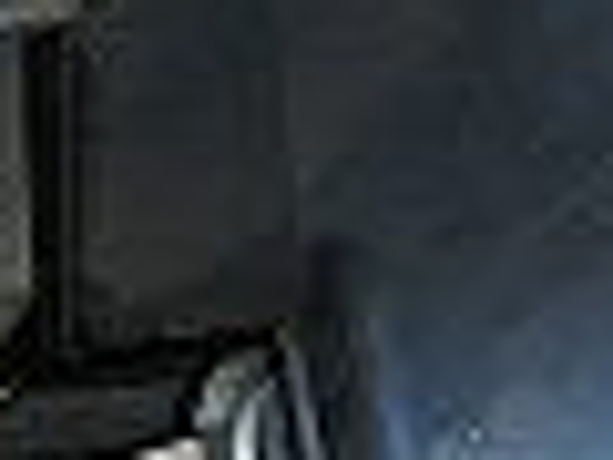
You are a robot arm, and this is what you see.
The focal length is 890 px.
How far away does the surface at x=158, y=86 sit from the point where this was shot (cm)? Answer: Approximately 59.0 cm
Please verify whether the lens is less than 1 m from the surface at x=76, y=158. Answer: Yes
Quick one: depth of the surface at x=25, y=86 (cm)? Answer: Approximately 59.4 cm
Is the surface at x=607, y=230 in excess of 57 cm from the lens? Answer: No
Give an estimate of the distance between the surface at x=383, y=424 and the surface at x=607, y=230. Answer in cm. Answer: Approximately 14.6 cm
